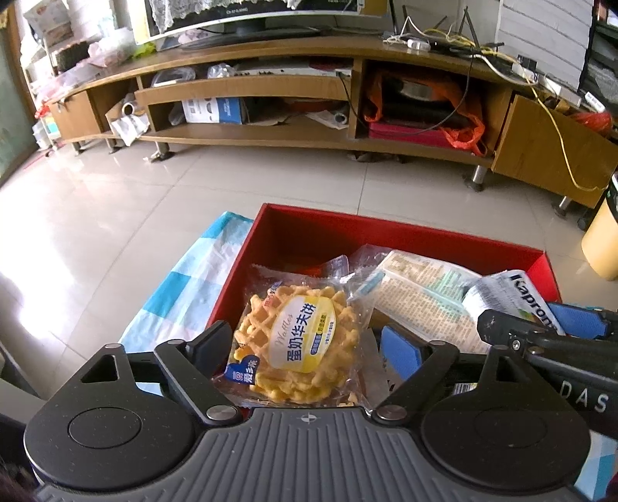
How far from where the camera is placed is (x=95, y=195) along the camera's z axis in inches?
34.25

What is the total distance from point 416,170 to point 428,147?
0.153 meters

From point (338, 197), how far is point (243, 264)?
592 mm

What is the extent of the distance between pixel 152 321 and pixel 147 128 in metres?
0.926

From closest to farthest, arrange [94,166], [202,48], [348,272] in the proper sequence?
[348,272] < [202,48] < [94,166]

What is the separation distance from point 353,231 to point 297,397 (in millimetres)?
151

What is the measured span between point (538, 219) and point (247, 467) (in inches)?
40.27

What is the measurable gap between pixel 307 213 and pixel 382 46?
2.012 feet

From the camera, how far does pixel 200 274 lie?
290 millimetres

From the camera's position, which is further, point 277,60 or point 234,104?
point 234,104

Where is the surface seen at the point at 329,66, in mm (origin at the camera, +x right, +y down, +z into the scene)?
(50, -479, 591)

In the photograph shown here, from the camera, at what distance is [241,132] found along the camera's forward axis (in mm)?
798

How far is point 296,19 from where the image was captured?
73.8 centimetres

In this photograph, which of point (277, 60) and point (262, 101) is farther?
point (262, 101)

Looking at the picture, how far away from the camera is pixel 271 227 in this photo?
26.0 centimetres

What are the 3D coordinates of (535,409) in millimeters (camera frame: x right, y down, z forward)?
(57, 37, 48)

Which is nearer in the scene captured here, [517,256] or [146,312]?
[517,256]

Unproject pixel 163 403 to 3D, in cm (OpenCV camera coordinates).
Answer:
(-3.6, 3.5, 5.9)

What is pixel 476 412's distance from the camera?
53mm

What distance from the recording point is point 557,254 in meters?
0.624

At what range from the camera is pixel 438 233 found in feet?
0.750

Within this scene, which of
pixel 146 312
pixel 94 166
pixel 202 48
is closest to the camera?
pixel 146 312

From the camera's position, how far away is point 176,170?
0.894 m
